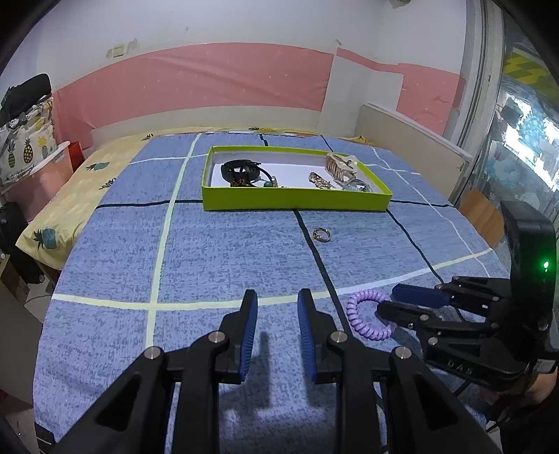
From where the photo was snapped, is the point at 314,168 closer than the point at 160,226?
No

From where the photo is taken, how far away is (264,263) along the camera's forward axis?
20.9cm

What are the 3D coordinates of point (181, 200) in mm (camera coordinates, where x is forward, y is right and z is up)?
(267, -128, 53)

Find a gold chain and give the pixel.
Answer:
(320, 180)

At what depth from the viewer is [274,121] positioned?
4.389 feet

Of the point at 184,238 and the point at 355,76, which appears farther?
the point at 355,76

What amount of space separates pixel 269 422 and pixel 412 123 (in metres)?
1.351

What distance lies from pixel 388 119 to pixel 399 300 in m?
1.335

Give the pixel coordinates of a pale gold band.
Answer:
(318, 236)

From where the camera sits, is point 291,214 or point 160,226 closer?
point 160,226

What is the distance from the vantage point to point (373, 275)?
0.214m

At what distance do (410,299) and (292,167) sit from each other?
11.72 inches

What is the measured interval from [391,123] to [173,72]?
1420 mm

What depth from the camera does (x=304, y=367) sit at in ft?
0.454

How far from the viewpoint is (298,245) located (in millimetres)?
234

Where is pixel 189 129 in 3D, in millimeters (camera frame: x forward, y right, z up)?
(1233, -590, 755)

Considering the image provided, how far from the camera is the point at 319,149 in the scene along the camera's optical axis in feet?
1.533

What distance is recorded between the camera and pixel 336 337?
0.077 metres

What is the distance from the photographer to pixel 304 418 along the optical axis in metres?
0.108
